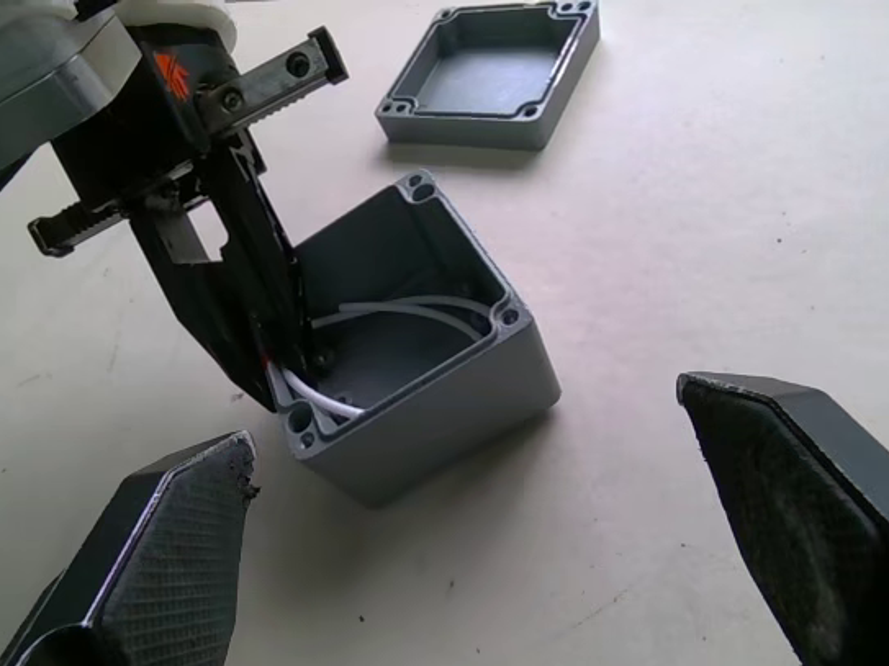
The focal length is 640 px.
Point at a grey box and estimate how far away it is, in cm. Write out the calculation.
Position in the image: (493, 72)
Edge pixels: (400, 75), (580, 75)
Size in pixels = 580 - 400 = 180 px
Physical size ≈ 7.9 cm
Depth = focal length * physical size / size in pixels = 640 * 7.9 / 180 = 28.1 cm
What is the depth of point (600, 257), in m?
0.216
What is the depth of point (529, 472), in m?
0.187
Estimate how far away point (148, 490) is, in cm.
7.9
